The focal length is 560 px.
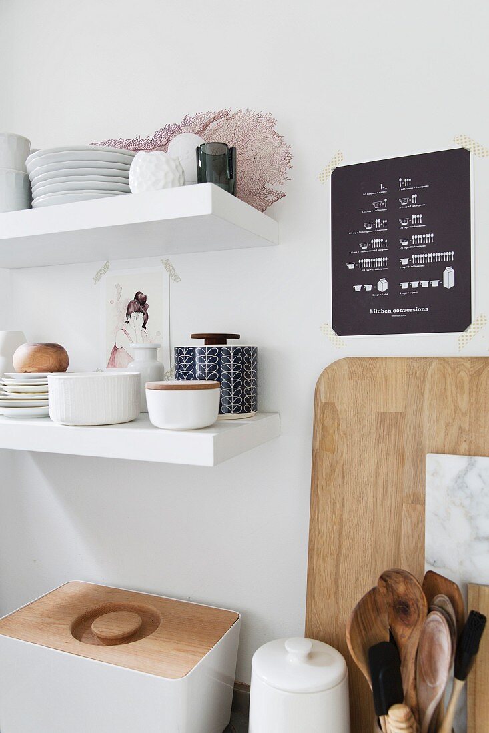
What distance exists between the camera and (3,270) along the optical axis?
148 cm

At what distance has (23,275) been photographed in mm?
1448

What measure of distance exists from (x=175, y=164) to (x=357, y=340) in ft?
1.51

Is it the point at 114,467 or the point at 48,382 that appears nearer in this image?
the point at 48,382

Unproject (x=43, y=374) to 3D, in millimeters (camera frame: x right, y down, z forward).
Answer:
(-408, 16, 1129)

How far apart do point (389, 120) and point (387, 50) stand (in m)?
0.12

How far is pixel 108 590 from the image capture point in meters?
1.29

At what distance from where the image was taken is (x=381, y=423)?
0.98 meters

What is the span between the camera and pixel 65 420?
1.00 m

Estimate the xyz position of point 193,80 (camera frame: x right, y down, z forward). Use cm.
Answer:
(-11, -62, 120)

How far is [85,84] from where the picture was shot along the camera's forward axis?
134 centimetres

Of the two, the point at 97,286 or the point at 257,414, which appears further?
the point at 97,286

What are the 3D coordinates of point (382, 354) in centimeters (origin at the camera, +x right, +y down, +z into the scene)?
(25, -2, 102)

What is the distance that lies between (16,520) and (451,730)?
112cm

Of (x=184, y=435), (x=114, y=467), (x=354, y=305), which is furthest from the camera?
(x=114, y=467)

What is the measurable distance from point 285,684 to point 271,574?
30 cm

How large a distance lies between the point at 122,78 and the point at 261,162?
44 cm

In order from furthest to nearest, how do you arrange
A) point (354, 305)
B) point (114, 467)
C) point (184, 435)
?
1. point (114, 467)
2. point (354, 305)
3. point (184, 435)

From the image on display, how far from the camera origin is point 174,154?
109 cm

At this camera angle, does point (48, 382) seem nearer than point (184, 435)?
No

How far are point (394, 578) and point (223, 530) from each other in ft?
1.45

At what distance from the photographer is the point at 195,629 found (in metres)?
1.10

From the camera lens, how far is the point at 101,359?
4.37ft
